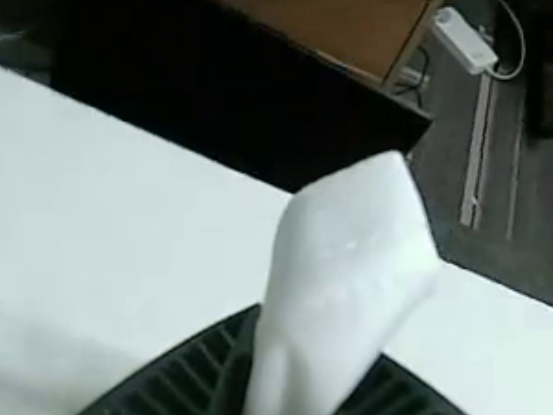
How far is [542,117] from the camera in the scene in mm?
1923

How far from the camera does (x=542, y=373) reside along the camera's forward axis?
0.47 metres

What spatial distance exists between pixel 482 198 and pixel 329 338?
64.81 inches

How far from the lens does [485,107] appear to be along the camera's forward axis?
188.5cm

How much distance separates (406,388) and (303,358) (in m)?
0.01

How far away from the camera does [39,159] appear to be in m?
0.47

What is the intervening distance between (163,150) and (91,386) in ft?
0.50

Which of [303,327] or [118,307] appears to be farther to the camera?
[118,307]

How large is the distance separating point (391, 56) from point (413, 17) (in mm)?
92

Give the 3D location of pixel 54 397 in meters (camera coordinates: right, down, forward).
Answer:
(-0.103, 0.088, 0.394)

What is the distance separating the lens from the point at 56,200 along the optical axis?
0.46m

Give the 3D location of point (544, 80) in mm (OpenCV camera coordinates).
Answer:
(660, -313, 2009)

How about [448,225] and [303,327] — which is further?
[448,225]

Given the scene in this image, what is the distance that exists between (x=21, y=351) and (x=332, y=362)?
31.3 cm

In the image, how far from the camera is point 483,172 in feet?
5.77

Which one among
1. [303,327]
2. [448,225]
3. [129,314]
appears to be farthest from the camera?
[448,225]

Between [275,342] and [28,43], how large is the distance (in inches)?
61.92

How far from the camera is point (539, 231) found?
1.70 metres

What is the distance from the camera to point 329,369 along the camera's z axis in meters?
0.12

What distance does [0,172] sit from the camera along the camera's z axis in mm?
456

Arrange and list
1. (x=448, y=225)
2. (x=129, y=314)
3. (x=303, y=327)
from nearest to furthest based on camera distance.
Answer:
(x=303, y=327) < (x=129, y=314) < (x=448, y=225)

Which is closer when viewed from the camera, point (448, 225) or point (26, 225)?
point (26, 225)

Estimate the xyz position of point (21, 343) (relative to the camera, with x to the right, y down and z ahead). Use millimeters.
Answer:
(-121, 65, 405)
